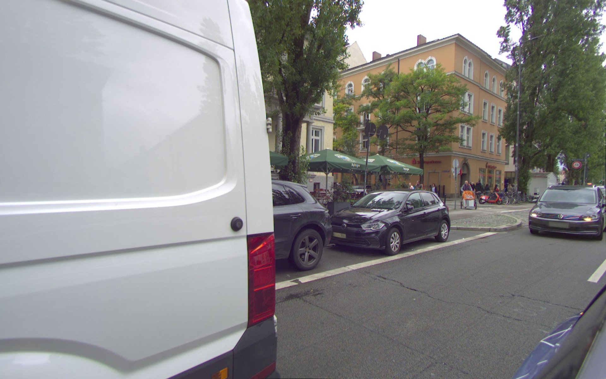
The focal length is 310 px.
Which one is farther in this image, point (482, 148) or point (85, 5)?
point (482, 148)

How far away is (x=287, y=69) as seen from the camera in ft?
4.66

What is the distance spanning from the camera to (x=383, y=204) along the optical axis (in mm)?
8843

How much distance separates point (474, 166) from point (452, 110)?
25.1 ft

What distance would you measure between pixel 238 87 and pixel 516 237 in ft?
35.1

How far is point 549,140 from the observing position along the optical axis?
31.8m

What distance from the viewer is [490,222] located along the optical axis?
11951mm

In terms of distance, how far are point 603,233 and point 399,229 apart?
707 centimetres

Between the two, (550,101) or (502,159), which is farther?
(502,159)

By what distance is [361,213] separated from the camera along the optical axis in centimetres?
716

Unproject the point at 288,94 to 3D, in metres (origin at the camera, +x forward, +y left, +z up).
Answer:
(1.43, 0.05, 0.40)

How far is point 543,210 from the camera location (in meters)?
10.1

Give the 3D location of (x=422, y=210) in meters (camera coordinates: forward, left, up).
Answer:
(7.71, -3.04, -0.58)

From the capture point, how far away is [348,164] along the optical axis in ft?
42.5

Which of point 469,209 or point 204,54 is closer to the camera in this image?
point 204,54

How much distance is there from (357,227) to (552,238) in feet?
21.6

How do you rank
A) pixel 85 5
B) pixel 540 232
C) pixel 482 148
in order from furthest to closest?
1. pixel 482 148
2. pixel 540 232
3. pixel 85 5

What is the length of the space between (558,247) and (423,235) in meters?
3.35

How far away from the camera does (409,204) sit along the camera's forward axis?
7.48m

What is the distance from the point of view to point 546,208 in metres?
9.92

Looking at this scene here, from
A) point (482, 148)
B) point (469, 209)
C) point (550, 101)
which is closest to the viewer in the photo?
point (469, 209)

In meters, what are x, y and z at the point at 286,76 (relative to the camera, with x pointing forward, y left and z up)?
(1.52, 0.06, 0.51)

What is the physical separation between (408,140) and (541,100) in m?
12.9
